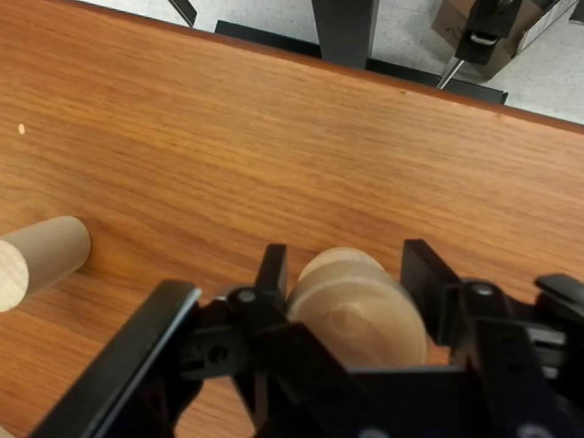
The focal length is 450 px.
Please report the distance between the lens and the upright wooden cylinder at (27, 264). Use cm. 19.0
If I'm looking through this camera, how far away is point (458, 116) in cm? 22.9
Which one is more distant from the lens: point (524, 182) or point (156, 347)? point (524, 182)
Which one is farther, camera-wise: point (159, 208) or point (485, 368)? point (159, 208)
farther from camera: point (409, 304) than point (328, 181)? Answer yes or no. no
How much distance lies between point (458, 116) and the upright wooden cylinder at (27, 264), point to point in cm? 21.5
